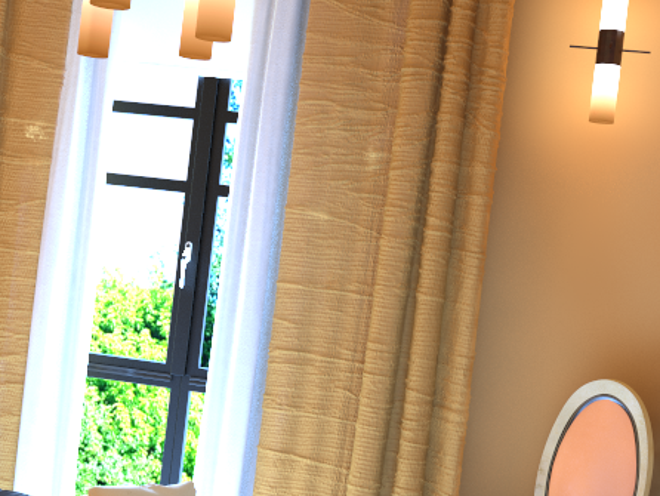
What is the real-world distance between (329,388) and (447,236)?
0.71m

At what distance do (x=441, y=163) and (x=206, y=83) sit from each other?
1.15 metres

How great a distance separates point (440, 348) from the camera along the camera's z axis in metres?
4.76

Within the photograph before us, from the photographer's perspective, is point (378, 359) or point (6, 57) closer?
point (378, 359)

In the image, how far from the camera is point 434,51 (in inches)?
185

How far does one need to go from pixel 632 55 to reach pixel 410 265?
1107mm

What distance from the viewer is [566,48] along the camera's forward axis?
15.9ft

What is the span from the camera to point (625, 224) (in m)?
4.79

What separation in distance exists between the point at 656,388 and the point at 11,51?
8.97 ft

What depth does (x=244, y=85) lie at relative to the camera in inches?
195

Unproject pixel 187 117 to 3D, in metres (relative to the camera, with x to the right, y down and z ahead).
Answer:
(-0.58, -0.53, 5.34)

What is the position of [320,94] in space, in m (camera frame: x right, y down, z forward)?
(-0.04, -0.56, 4.83)

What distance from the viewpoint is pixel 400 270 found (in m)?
4.70

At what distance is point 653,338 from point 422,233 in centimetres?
91

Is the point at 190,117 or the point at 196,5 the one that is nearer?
the point at 196,5

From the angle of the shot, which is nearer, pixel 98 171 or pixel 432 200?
pixel 432 200

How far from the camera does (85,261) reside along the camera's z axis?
16.5 feet

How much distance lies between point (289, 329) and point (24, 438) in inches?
44.1

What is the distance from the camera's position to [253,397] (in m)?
4.91

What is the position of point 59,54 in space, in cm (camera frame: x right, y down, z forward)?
(-104, -74, 501)

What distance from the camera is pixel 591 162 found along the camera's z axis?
15.8ft

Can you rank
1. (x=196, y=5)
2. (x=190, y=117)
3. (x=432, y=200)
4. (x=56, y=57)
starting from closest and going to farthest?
(x=196, y=5) < (x=432, y=200) < (x=56, y=57) < (x=190, y=117)

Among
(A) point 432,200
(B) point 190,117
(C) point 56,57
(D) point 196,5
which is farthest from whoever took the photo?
(B) point 190,117
